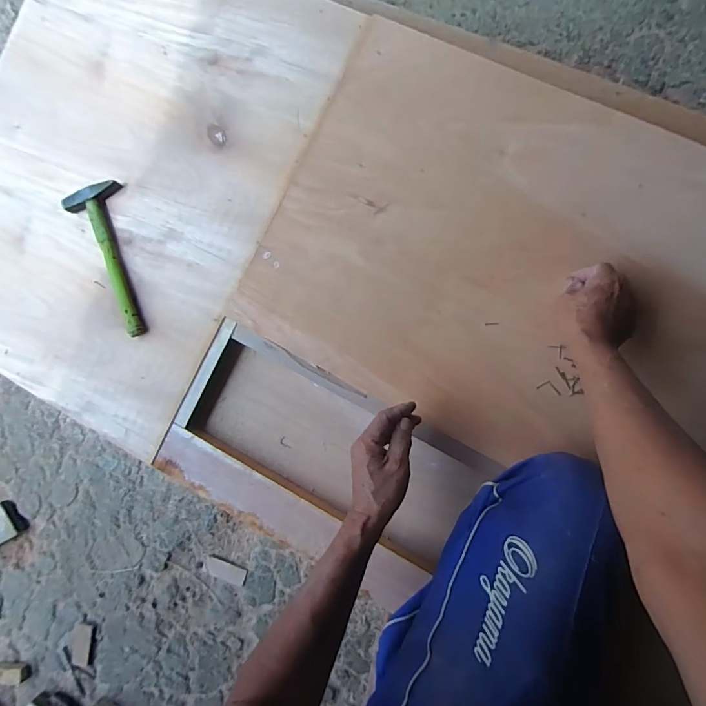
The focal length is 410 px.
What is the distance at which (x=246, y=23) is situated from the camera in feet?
2.01

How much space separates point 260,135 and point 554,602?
0.69 meters

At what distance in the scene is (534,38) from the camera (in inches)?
25.43

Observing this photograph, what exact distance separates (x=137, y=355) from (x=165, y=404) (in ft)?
0.29

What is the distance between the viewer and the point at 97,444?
2.466ft

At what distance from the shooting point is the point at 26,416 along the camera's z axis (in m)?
0.77

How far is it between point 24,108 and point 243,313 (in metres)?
0.50

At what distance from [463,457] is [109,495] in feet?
2.07

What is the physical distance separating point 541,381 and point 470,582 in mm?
271

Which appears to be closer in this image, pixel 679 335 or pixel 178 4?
pixel 679 335

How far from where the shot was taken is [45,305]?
64.7cm

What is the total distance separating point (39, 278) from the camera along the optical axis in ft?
2.15

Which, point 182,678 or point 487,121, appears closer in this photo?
point 487,121

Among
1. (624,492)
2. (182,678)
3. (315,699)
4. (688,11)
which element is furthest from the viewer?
(182,678)

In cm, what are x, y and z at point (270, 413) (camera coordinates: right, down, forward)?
(-12.7, 9.4, 63.3)

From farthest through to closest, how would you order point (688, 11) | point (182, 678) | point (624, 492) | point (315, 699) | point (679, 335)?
point (182, 678)
point (688, 11)
point (679, 335)
point (315, 699)
point (624, 492)

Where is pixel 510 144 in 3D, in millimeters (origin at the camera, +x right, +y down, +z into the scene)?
(212, -282, 553)

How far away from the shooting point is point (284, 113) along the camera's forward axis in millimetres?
602

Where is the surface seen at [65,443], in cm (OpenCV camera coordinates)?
(-53.5, 16.8, 76.2)

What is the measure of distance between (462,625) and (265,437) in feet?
1.18

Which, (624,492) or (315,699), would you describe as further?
(315,699)

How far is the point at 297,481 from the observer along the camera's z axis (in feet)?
2.05

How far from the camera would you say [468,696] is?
1.271 feet
